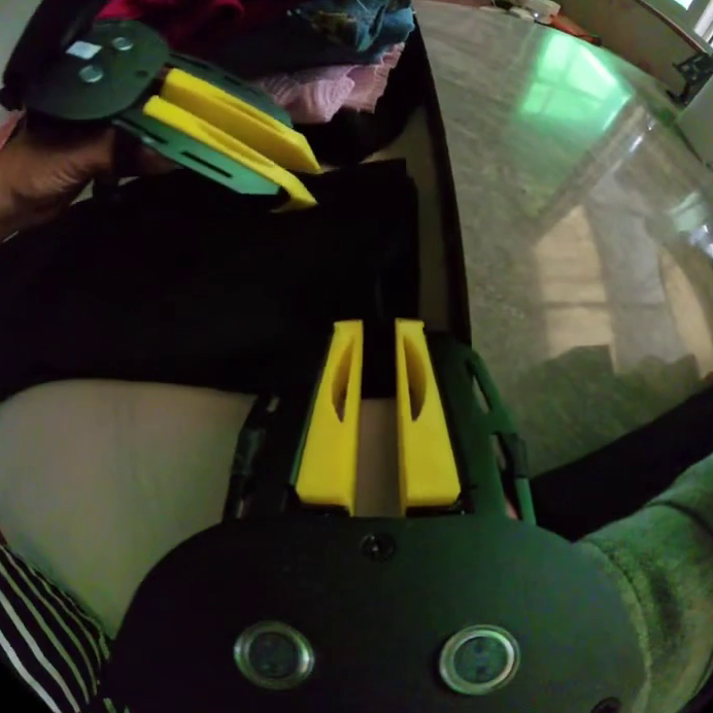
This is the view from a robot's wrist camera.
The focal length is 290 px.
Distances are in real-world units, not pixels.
The distance of the spot at (621,229) from the spot at (444,129) is about 16.0 centimetres.
The spot at (305,106) appears at a camera distance of 18.9 centimetres.
Along the camera's viewing axis, the spot at (444,129) is 16.8 centimetres out.
The 3D distance between the spot at (584,375) and the spot at (305,106) comes to 29.6 centimetres.
The spot at (606,161) sits 15.7 centimetres from the camera.
The photo places the spot at (575,117) at a depth of 16.3 centimetres.
From the viewpoint of this photo, the spot at (586,415) is 14.1 centimetres away.
